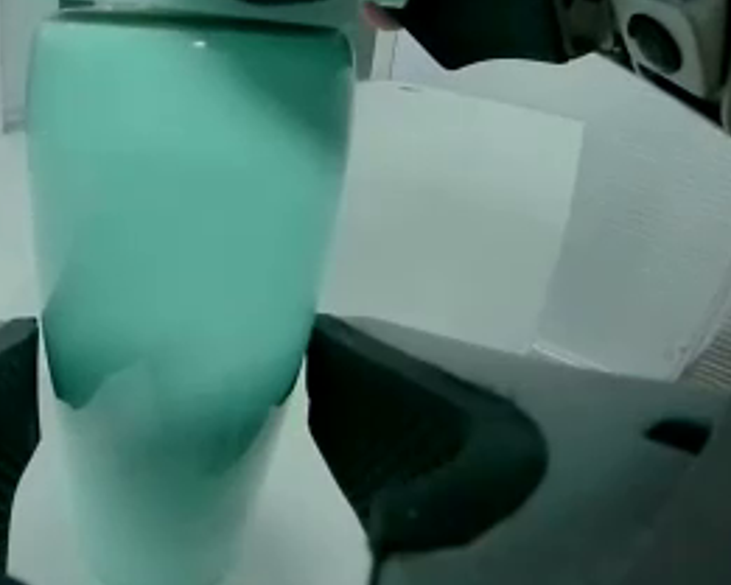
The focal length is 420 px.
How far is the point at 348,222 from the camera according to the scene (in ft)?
1.40

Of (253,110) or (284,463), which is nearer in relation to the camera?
(253,110)

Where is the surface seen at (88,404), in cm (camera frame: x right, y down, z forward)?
(-5.3, 2.8, 7.9)

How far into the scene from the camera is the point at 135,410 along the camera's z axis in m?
0.08

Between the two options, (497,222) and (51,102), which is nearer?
(51,102)

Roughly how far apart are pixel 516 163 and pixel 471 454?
0.70 meters

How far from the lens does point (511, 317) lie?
0.35 meters

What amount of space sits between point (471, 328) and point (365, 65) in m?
1.01

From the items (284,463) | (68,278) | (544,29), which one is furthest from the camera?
(284,463)

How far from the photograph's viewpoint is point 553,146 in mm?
830

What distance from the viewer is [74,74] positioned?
4.1 cm

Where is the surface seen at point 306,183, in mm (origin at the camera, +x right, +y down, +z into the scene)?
(-8, -16, 64)

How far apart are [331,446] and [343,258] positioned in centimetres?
27.5

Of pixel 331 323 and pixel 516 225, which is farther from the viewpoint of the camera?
pixel 516 225

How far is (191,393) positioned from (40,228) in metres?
0.04

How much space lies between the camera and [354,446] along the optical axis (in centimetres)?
9.3

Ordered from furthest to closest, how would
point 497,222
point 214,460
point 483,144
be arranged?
point 483,144
point 497,222
point 214,460

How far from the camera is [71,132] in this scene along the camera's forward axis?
46mm

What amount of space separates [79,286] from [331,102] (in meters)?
0.05

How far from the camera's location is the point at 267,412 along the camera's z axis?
0.307ft

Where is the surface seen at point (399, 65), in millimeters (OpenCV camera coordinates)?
(154, -715, 1318)

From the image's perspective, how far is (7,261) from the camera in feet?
0.77

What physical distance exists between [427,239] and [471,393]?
0.37 m
